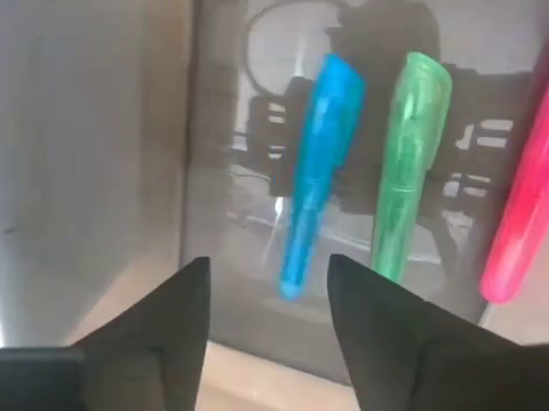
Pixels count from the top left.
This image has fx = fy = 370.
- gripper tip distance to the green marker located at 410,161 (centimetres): 5
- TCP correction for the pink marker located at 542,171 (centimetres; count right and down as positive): [+8, -3]
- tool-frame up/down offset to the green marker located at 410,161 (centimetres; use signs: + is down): -3
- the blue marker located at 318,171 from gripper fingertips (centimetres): 4
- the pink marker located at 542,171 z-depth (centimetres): 10
